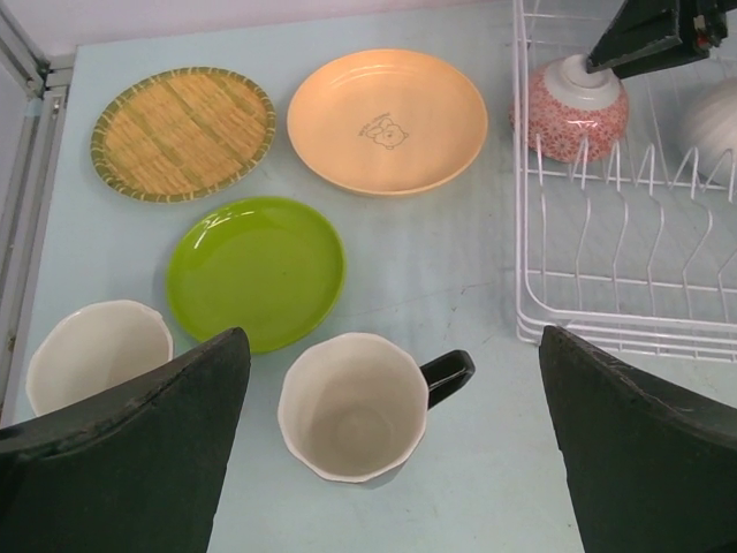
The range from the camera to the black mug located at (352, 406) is 37.3 cm.
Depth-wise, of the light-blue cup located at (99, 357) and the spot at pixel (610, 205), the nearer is the light-blue cup located at (99, 357).
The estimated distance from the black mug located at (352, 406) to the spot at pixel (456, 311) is 11.9 cm.
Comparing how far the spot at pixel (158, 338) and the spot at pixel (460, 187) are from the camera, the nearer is the spot at pixel (158, 338).
